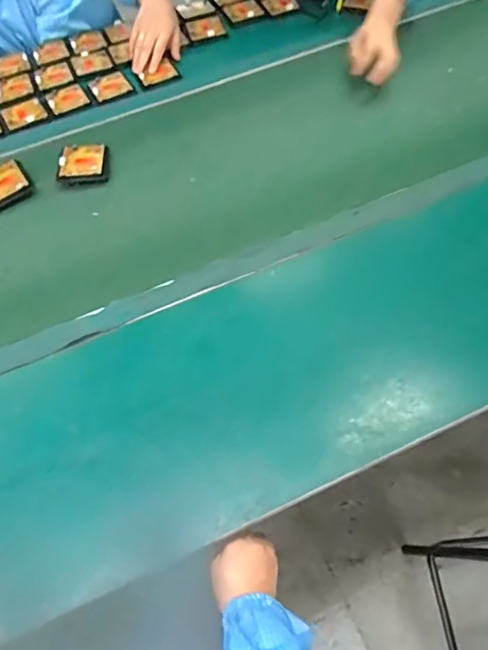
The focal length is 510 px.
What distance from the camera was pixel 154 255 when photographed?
0.761 metres

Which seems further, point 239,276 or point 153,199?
point 153,199

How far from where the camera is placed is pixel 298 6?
1.078 metres

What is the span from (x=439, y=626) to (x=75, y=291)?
974 millimetres

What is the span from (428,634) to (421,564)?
5.26 inches

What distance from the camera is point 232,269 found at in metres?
0.720

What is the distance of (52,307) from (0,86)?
558 millimetres

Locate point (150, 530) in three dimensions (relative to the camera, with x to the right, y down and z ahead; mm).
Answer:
(-113, 250, 618)

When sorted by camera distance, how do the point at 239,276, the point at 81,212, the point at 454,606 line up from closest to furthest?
the point at 239,276
the point at 81,212
the point at 454,606

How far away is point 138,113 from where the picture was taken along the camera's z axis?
0.907 metres

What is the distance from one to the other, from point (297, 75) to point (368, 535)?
38.68 inches

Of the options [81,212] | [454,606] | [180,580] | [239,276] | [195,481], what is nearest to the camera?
[195,481]

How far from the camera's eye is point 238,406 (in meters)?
0.655

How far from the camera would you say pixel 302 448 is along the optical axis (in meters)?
0.653

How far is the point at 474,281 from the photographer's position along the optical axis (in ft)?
2.357

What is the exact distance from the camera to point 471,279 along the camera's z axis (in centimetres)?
72.0

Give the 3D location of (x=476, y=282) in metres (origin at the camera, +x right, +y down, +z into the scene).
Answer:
(0.329, -0.060, 0.718)

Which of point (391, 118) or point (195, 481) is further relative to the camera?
point (391, 118)

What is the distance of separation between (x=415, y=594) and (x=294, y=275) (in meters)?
0.788

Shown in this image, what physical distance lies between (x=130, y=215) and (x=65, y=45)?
0.552 metres

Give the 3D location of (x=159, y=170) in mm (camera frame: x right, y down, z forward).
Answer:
(-137, -251, 828)

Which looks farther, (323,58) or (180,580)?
(180,580)

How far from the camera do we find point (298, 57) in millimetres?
985
